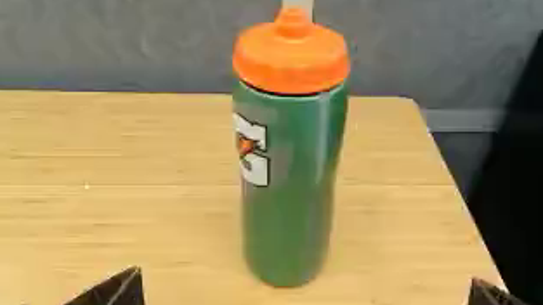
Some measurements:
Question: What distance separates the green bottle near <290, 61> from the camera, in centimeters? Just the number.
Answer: 23.5

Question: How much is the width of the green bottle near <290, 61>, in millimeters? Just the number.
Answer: 67

